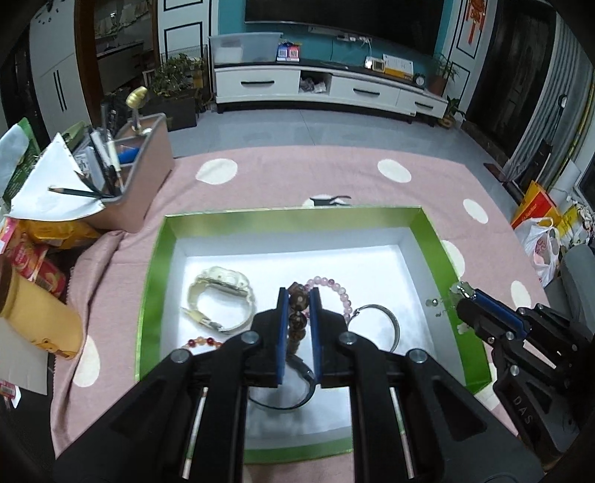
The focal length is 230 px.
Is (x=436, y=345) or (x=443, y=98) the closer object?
(x=436, y=345)

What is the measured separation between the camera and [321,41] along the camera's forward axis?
4.466ft

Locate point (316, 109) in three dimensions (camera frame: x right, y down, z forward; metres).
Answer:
(0.148, -1.011, 1.622)

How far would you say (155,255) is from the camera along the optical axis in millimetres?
169

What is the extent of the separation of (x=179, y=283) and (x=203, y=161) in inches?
9.50

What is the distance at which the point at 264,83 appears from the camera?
1.355 metres

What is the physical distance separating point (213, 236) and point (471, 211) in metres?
0.463

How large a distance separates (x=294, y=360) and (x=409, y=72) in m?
2.398

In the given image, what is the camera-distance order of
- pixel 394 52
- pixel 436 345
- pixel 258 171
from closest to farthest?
pixel 436 345 → pixel 258 171 → pixel 394 52

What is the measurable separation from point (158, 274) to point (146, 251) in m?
0.106

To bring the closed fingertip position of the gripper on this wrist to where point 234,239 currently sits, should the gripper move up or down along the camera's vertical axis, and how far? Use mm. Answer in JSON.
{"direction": "up", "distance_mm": 31}

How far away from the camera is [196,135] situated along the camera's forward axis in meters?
1.279

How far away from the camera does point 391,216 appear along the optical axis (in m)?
0.239

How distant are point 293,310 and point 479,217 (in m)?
0.447

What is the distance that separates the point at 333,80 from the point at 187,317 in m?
1.764

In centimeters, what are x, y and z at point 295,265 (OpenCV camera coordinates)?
(-0.3, 3.3, 25.8)

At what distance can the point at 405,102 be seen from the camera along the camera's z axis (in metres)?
1.576

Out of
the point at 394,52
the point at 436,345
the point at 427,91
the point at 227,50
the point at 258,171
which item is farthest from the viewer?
the point at 427,91

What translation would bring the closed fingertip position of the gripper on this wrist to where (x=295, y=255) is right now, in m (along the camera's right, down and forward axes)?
(-0.003, -0.012, 0.136)

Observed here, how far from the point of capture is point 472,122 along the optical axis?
1951mm

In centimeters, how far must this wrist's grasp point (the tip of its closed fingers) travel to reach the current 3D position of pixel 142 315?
11.9

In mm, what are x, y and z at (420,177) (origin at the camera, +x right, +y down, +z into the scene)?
(251, -120, 409)

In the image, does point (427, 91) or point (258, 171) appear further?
point (427, 91)

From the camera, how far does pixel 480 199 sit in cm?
39.9

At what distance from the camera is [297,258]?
0.263 metres

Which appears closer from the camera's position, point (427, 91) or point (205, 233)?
point (205, 233)

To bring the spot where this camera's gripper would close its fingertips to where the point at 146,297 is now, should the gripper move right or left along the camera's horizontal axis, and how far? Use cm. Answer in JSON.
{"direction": "left", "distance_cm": 11.8}
